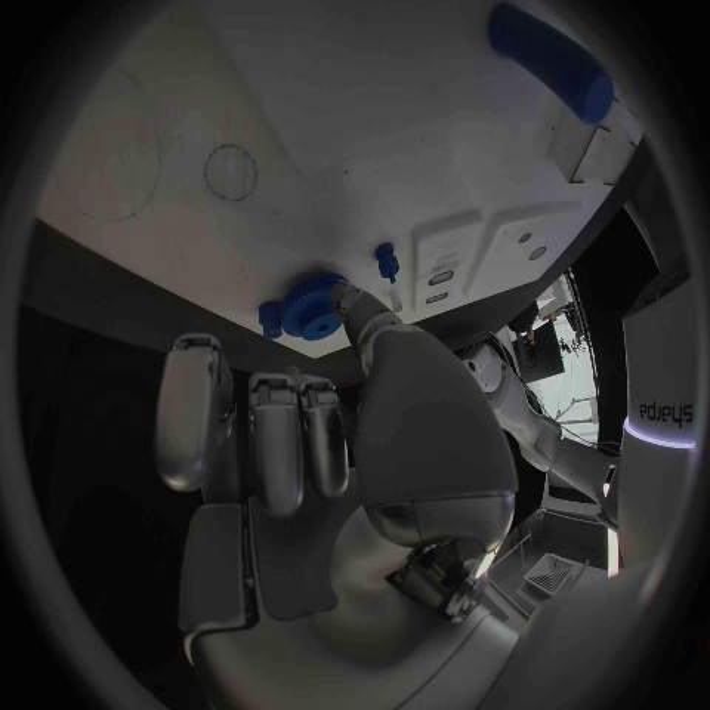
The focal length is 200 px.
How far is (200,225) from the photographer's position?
7.5 cm

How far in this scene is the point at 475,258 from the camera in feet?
0.51

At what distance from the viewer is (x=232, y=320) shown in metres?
0.16

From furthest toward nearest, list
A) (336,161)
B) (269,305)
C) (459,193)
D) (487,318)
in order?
(487,318), (269,305), (459,193), (336,161)

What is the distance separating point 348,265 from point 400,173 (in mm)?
67

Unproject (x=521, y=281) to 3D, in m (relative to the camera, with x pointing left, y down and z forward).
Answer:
(-0.244, -0.083, 0.213)

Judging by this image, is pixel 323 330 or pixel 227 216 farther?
pixel 323 330

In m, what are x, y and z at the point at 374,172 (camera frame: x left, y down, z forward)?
(-0.012, -0.070, 0.079)

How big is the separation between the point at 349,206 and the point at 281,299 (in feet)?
0.28

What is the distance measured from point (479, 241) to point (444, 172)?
80mm

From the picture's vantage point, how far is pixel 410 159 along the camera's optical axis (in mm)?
75

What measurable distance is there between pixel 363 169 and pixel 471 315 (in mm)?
330

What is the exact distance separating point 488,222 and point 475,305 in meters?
0.19

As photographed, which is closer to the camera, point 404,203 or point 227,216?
point 227,216

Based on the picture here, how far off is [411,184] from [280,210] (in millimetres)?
69

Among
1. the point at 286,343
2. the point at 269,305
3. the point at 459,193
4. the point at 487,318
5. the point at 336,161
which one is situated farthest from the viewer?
the point at 487,318

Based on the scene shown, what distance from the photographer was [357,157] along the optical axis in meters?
0.07

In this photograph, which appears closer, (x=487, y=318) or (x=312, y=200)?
(x=312, y=200)

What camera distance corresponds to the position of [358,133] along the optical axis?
61mm

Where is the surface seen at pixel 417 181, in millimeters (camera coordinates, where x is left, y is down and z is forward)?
(-36, -73, 86)

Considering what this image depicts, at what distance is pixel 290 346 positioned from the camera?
250 millimetres

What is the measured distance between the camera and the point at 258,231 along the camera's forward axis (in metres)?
0.09

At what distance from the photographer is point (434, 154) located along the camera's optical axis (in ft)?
0.24
